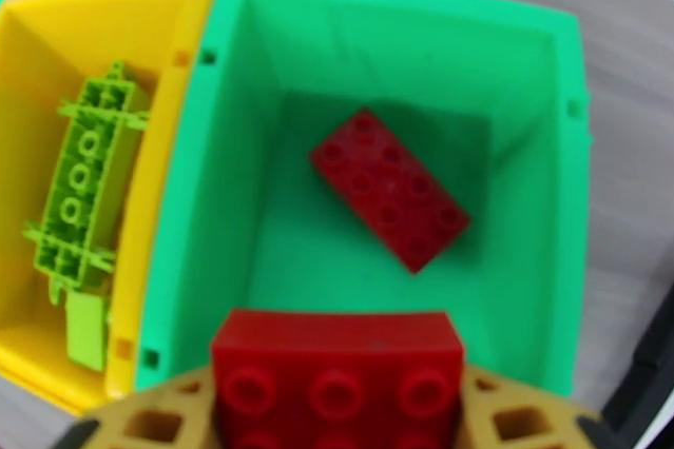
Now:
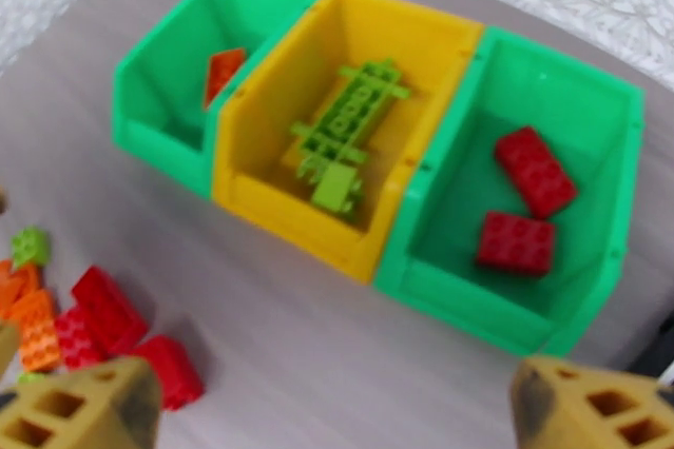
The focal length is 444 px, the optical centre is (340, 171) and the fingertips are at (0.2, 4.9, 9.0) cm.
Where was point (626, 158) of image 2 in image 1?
[566, 179]
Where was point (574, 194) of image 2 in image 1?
[467, 225]
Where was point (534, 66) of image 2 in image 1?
[335, 17]
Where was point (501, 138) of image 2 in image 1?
[317, 148]
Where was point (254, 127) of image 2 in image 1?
out of view
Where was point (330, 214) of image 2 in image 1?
[94, 375]
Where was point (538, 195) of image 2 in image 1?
[400, 246]
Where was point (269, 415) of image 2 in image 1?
out of view
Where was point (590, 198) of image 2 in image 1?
[500, 230]
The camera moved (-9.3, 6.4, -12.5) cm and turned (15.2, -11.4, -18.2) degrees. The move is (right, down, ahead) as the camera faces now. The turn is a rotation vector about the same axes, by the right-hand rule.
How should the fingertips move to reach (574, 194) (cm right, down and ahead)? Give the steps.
Match in image 1: (467, 225)
Lens distortion: small
Without the rotation = (467, 225) rotated by (-15.2, 11.4, 18.2) degrees = (536, 421)
Disparity in y = 421 - 194 = 227 px
Pixels from centre = 421 - 171 = 250 px
Depth = (focal length * move down - pixels from centre * move ahead) / disparity = (444 * 6.4 - 250 * (-12.5)) / 227 = (2841.6 - (-3125)) / 227 = 5966.6 / 227 = 26.3 cm
Right of the camera ~ 15.6 cm
Down from the camera ~ 1.6 cm
From the fingertips = (right, down, depth) - fingertips = (15.6, 1.6, 26.3) - (0.2, 4.9, 9.0) = (15.4, -3.3, 17.3) cm
Between the fingers? no
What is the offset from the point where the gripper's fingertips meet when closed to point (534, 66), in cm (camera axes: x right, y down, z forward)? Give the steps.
Match in image 1: (335, 17)
Lens distortion: too large to triangulate
Depth ~ 26.9 cm
Right of the camera ~ 13.0 cm
Down from the camera ~ -7.0 cm
From the fingertips = (right, down, depth) - fingertips = (13.0, -7.0, 26.9) - (0.2, 4.9, 9.0) = (12.8, -11.9, 17.9) cm
Between the fingers? no
